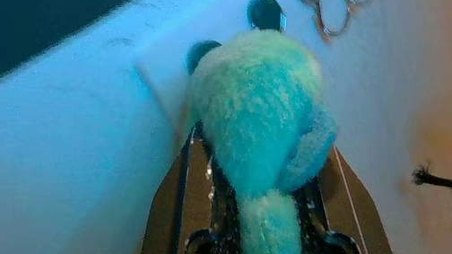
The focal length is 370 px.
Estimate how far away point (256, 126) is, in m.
0.075
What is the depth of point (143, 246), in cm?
6.4
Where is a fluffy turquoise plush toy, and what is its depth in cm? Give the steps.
Location: (268, 127)
Opposite edges: (226, 175), (332, 143)
Size in the image = sqrt((332 - 226)^2 + (175 - 143)^2) = 111 px
Actual size ≈ 2.3 cm
Depth = focal length * actual size / size in the image = 370 * 2.3 / 111 = 7.7 cm
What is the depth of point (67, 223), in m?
0.091
